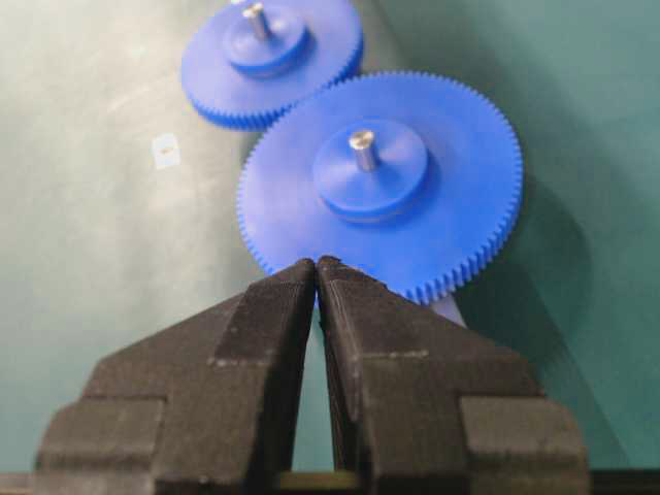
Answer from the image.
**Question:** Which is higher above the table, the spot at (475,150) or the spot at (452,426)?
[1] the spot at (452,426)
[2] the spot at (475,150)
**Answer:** [1]

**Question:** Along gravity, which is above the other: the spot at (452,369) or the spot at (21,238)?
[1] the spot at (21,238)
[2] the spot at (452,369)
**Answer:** [2]

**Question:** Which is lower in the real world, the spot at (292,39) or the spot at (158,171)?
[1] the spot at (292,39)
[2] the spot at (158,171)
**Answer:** [2]

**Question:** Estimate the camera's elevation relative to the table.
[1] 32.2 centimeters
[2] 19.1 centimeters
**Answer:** [1]

